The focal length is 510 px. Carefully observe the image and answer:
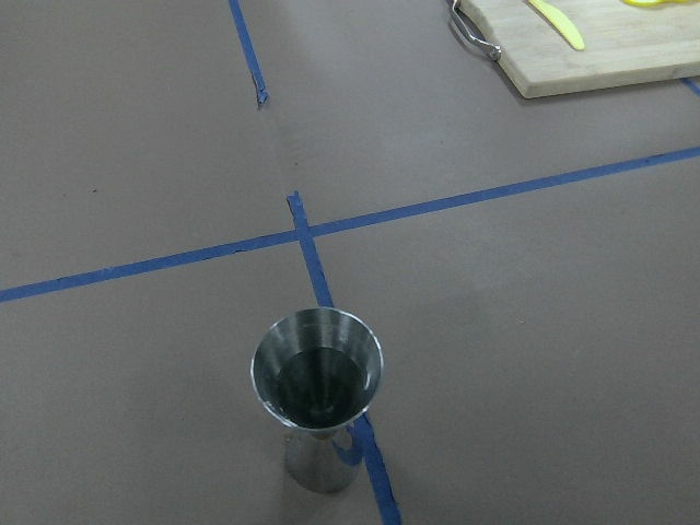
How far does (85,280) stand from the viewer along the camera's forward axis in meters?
0.339

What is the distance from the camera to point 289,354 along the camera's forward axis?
209 millimetres

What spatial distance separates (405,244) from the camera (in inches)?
14.32

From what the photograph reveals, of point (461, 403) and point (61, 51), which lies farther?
point (61, 51)

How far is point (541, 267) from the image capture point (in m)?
0.355

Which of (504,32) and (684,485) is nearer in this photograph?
(684,485)

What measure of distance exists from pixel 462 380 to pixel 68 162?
341 mm

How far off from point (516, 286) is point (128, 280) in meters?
0.261

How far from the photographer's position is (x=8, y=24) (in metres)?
0.514

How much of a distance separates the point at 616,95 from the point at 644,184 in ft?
0.378

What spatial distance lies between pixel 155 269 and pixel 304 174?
0.440 ft

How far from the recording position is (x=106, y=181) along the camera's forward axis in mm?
392

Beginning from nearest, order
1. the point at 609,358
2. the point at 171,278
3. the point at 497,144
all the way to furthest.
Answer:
the point at 609,358 → the point at 171,278 → the point at 497,144

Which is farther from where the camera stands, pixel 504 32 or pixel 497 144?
pixel 504 32

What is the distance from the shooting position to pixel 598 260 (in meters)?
0.360

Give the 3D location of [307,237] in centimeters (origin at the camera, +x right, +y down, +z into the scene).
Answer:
(-3.1, -2.0, 36.5)

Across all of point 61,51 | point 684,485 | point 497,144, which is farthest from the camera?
point 61,51

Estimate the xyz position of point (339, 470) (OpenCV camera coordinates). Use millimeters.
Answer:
(-6, 107, 264)

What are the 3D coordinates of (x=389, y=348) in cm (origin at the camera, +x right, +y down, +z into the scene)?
(2.4, 5.2, 31.6)

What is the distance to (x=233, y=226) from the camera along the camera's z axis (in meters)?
0.369

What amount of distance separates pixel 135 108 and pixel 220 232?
0.541 ft

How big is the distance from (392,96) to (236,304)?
0.814 ft

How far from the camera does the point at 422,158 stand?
416mm
